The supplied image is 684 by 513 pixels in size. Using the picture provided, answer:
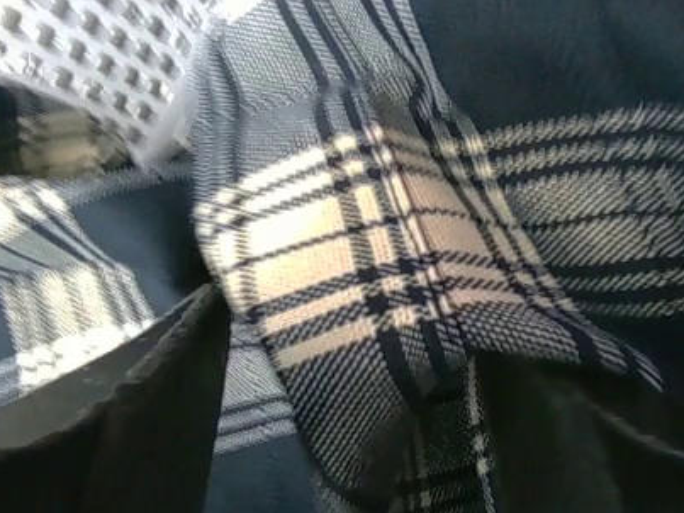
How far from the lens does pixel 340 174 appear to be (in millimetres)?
112

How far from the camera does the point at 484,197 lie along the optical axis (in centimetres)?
12.1

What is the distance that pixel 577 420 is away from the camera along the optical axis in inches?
3.45

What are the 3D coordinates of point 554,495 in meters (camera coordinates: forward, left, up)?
(0.098, -0.031, -0.035)

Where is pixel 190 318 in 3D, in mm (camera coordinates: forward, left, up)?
(129, 29, -12)

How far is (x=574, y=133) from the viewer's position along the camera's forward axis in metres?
0.118

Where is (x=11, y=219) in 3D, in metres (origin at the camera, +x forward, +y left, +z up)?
(0.160, 0.079, 0.009)

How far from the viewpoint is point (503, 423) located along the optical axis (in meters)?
0.125

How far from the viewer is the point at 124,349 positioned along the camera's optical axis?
0.363 ft

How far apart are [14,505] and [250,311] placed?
56 millimetres

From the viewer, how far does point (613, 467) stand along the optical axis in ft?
0.247

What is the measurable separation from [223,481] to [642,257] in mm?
111

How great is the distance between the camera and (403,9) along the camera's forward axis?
12.0cm

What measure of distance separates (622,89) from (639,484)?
0.245 ft

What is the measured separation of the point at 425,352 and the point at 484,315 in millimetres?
11

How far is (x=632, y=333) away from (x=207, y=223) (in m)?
0.078

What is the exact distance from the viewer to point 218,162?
119mm

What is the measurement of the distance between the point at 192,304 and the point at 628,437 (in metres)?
0.089
